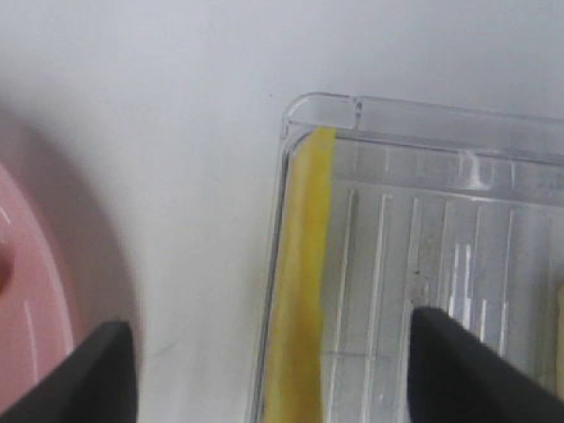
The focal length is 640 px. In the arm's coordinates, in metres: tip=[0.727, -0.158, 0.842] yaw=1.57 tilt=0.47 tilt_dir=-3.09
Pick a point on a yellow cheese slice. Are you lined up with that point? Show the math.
Yellow cheese slice: at (299, 332)
Spot straight below the gripper: (262, 339)
Error right in the image ≈ 0.008 m
Error up in the image ≈ 0.002 m
Image right, in the arm's axes = (cos(yaw), sin(yaw)) = (cos(1.57), sin(1.57)) = (0.001, 1.000)
Image up, in the arm's axes = (-sin(yaw), cos(yaw)) = (-1.000, 0.001)
Move = error right × image right + error up × image up = 0.008 × (0.001, 1.000) + 0.002 × (-1.000, 0.001) = (-0.002, 0.008) m
Goal = tip + move = (0.727, -0.158) + (-0.002, 0.008) = (0.725, -0.150) m
Distance to move = √((-0.002)² + 0.008²) = 0.008 m
Lined up (within 0.02 m)? 0.008 < 0.02, so yes
